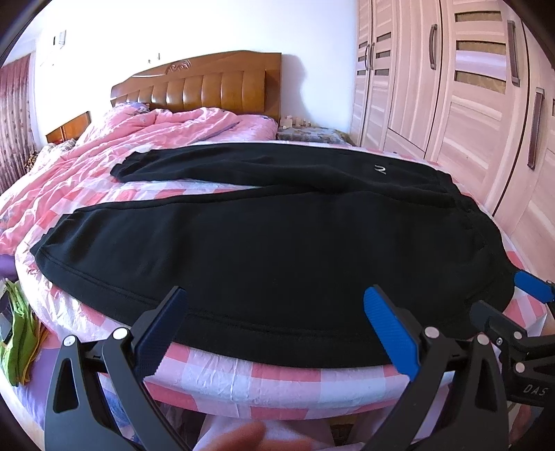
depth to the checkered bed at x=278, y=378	14.4 centimetres
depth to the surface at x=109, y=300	18.1 centimetres
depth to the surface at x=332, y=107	158.8 centimetres
